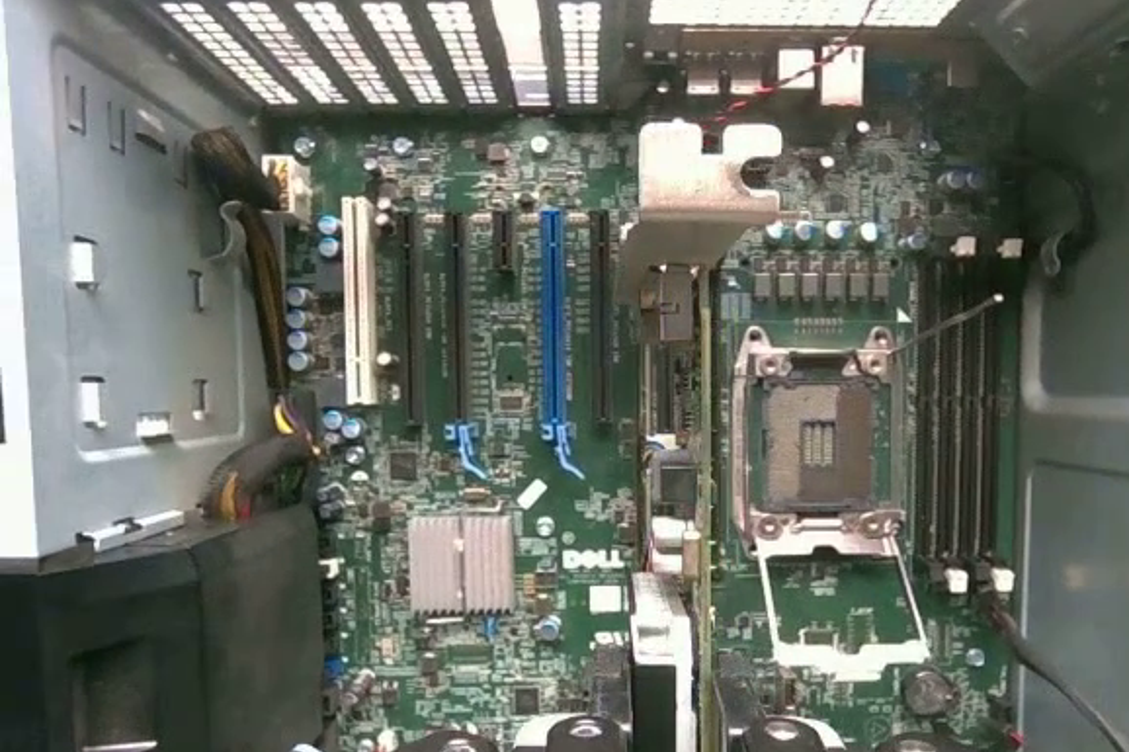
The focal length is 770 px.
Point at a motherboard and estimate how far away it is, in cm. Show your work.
Position in the image: (514, 448)
Endpoints: (321, 422), (1014, 403)
Size in pixels = sqrt((1014 - 321)**2 + (422 - 403)**2) = 693 px
Physical size ~ 30.4 cm
Depth = focal length * physical size / size in pixels = 770 * 30.4 / 693 = 33.8 cm
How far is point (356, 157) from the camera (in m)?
0.327
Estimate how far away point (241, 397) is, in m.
0.304
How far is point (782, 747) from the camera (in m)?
0.103
